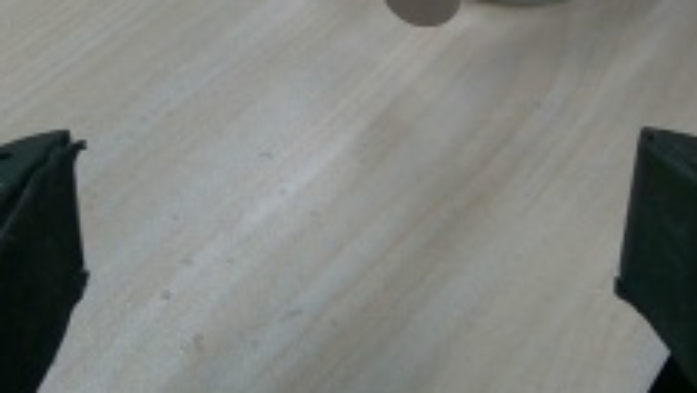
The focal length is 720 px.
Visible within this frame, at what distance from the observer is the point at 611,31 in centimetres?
18.6

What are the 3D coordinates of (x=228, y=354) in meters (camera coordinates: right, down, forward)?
(-0.022, 0.029, 0.136)

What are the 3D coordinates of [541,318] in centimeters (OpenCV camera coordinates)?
(3.7, 2.3, 14.7)

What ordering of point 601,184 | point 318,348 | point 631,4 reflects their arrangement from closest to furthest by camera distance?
point 318,348, point 601,184, point 631,4

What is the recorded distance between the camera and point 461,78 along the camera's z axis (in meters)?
0.174

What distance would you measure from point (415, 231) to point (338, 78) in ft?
0.140

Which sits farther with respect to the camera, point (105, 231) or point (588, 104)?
point (588, 104)

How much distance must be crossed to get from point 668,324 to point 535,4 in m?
0.116

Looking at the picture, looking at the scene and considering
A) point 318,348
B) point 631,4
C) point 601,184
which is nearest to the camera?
point 318,348

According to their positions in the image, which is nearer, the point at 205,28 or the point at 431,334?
the point at 431,334

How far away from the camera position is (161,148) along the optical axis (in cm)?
15.6

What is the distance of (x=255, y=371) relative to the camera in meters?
0.136

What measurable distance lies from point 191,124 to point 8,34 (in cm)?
5.3

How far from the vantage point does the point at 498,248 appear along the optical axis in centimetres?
15.3

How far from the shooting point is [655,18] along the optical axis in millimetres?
190

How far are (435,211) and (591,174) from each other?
37mm

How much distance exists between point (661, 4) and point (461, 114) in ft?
0.227

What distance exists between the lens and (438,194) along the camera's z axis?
0.518 feet

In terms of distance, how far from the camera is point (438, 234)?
0.153 metres

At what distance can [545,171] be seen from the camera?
0.536 ft

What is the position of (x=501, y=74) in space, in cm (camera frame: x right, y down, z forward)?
(3.7, -3.0, 17.6)

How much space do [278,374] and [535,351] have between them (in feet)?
0.160

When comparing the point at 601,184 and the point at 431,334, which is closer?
the point at 431,334
